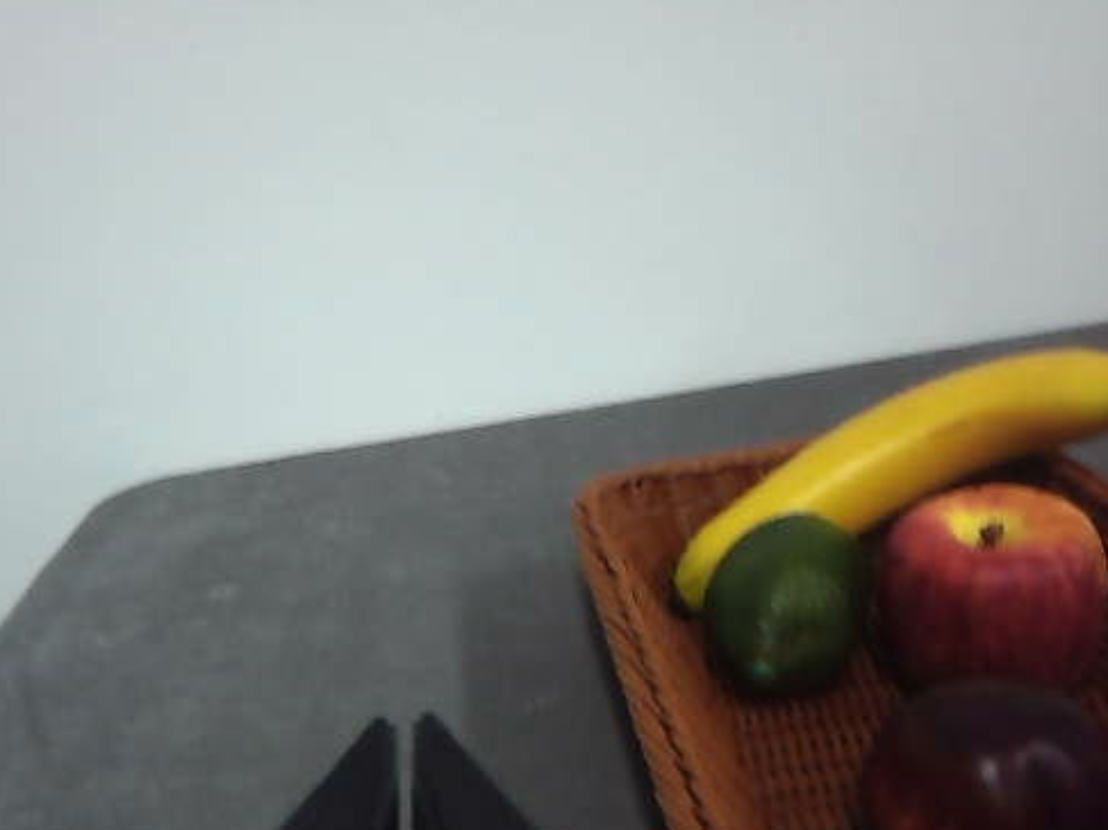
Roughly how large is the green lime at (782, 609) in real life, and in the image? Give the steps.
Physical size ≈ 6.4 cm
Opposite edges: (782, 519), (782, 692)
Size in pixels = 692 - 519 = 173 px
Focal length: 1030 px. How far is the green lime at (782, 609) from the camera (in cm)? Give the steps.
Distance from the camera = focal length · physical size / size in pixels = 1030 · 6.4 / 173 = 38.1 cm
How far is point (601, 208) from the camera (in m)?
0.68
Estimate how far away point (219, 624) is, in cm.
54.0
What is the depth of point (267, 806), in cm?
39.7
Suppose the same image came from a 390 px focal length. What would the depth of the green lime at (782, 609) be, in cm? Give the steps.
Distance from the camera = focal length · physical size / size in pixels = 390 · 6.4 / 173 = 14.4 cm
